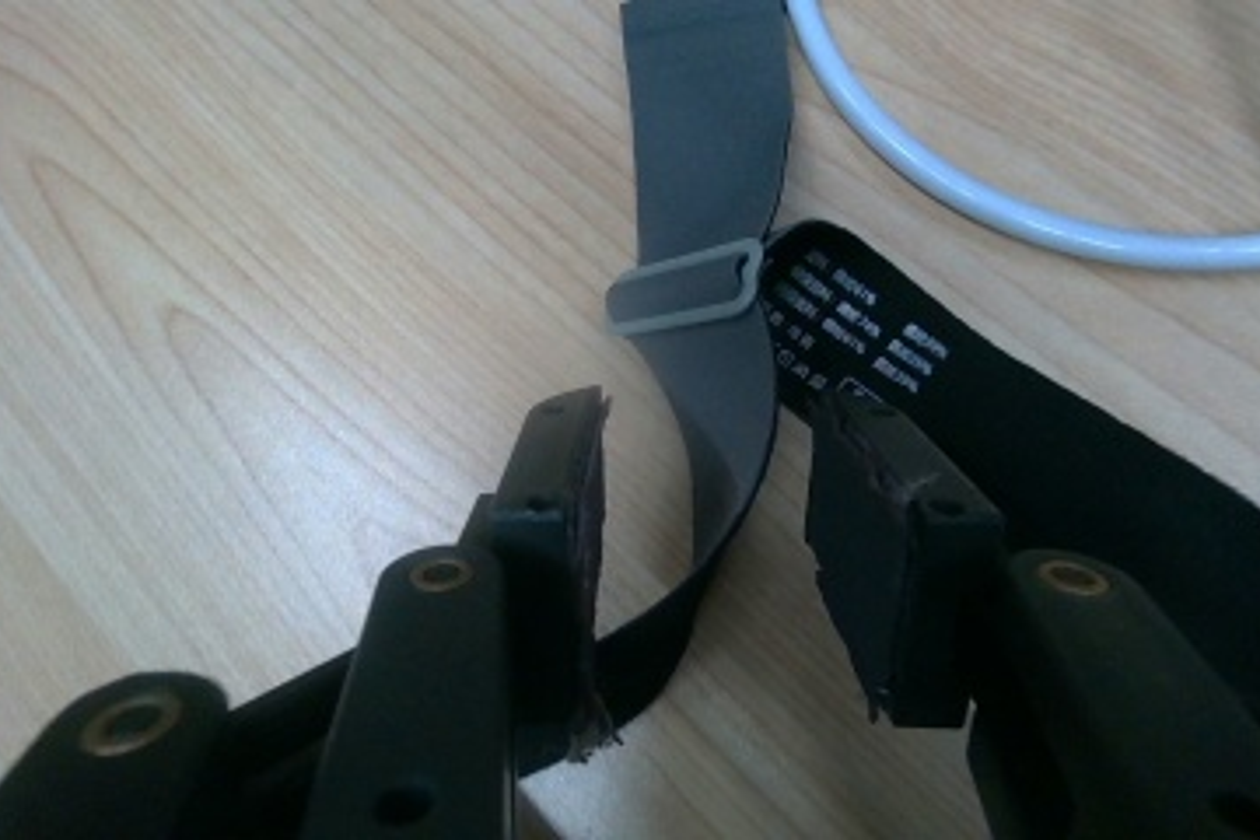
**Question:** the buckle at (743, 250) how wide
Report lengths in cm. Answer in JSON.
**Answer:** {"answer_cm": 1.0}

**Question:** Range to the buckle at (743, 250), in cm? Answer in JSON.
**Answer:** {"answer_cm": 10.8}

